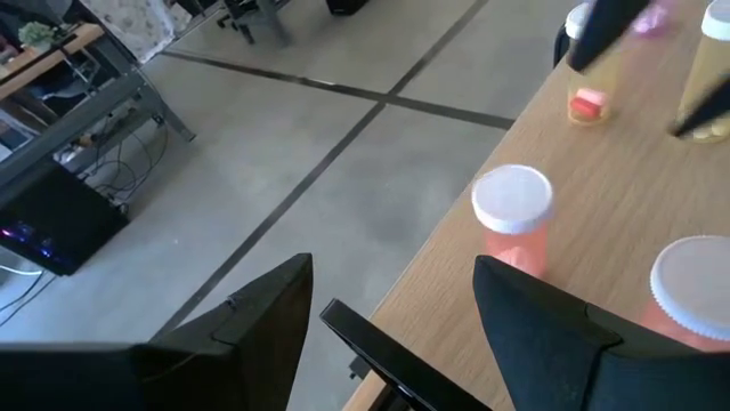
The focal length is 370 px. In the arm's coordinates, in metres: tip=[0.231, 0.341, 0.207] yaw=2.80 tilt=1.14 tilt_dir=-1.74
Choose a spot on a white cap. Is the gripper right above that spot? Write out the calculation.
White cap: at (690, 270)
Where the gripper would land: (452, 361)
Error right in the picture ≈ 0.074 m
Error up in the picture ≈ -0.008 m, ignoring height (the point only appears above the landing spot because of the viewpoint)
Picture right, in the arm's axes = (cos(yaw), sin(yaw)) = (cos(2.80), sin(2.80)) = (-0.942, 0.335)
Picture up, in the arm's axes = (-sin(yaw), cos(yaw)) = (-0.335, -0.942)
Move = error right × picture right + error up × picture up = 0.074 × (-0.942, 0.335) + (-0.008) × (-0.335, -0.942) = (-0.067, 0.032) m
Goal = tip + move = (0.231, 0.341) + (-0.067, 0.032) = (0.164, 0.373) m
Length of the move = √((-0.067)² + 0.032²) = 0.074 m
Lined up (within 0.02 m)? 0.074 ≥ 0.02, so no
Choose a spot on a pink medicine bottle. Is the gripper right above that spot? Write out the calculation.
Pink medicine bottle: at (513, 200)
Where the gripper would land: (452, 361)
Error right in the picture ≈ 0.039 m
Error up in the picture ≈ 0.036 m
Picture right, in the arm's axes = (cos(yaw), sin(yaw)) = (cos(2.80), sin(2.80)) = (-0.942, 0.335)
Picture up, in the arm's axes = (-sin(yaw), cos(yaw)) = (-0.335, -0.942)
Move = error right × picture right + error up × picture up = 0.039 × (-0.942, 0.335) + 0.036 × (-0.335, -0.942) = (-0.049, -0.021) m
Goal = tip + move = (0.231, 0.341) + (-0.049, -0.021) = (0.182, 0.320) m
Length of the move = √((-0.049)² + (-0.021)²) = 0.053 m
Lined up (within 0.02 m)? 0.053 ≥ 0.02, so no
